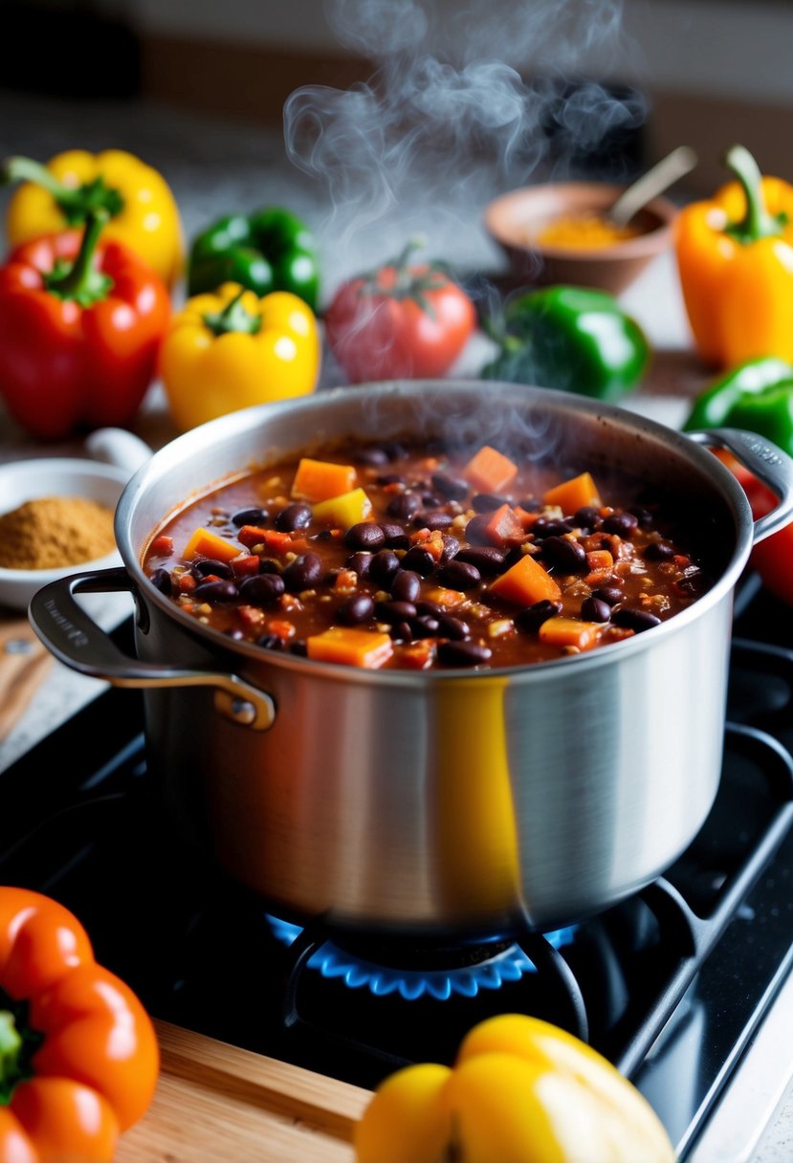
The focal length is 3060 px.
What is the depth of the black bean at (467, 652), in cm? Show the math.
Edges: (437, 655), (491, 653)
Actual span: about 2.2 cm
Span in the image = sqrt((491 - 437)^2 + (655 - 653)^2) = 54 px
Distance from the camera = focal length * actual span / span in the image = 3060 * 2.2 / 54 = 124.7 cm
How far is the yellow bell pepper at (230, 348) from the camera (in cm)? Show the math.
Edges: (159, 371), (317, 324)
Actual span: about 8.4 cm
Span in the image = sqrt((317 - 159)^2 + (371 - 324)^2) = 165 px
Distance from the camera = focal length * actual span / span in the image = 3060 * 8.4 / 165 = 155.8 cm
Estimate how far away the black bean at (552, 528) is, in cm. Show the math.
Edges: (531, 528), (573, 529)
Actual span: about 1.8 cm
Span in the image = sqrt((573 - 531)^2 + (529 - 528)^2) = 42 px
Distance from the camera = focal length * actual span / span in the image = 3060 * 1.8 / 42 = 131.1 cm
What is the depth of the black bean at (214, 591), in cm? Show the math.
Edges: (196, 586), (237, 595)
Actual span: about 1.8 cm
Span in the image = sqrt((237 - 196)^2 + (595 - 586)^2) = 42 px
Distance from the camera = focal length * actual span / span in the image = 3060 * 1.8 / 42 = 131.1 cm
